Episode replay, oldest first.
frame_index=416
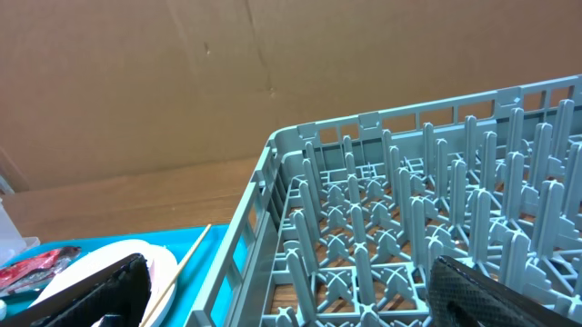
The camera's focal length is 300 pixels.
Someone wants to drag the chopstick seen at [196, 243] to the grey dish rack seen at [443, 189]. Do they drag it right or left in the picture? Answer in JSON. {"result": "right"}
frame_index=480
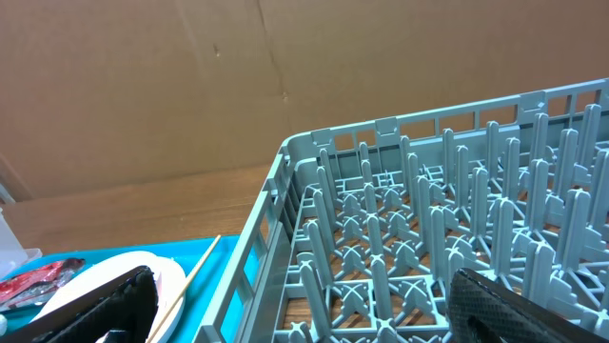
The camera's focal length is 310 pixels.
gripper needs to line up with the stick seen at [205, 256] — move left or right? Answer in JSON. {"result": "left"}
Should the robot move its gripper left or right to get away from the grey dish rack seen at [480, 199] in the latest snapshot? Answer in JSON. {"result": "left"}
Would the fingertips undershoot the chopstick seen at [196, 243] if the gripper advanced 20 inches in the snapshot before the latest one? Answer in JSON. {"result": false}
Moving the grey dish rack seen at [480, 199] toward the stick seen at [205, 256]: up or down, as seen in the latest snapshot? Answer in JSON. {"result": "down"}
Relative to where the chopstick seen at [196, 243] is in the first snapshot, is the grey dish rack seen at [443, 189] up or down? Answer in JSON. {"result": "up"}
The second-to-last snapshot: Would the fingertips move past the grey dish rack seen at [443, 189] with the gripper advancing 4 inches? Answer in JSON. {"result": false}
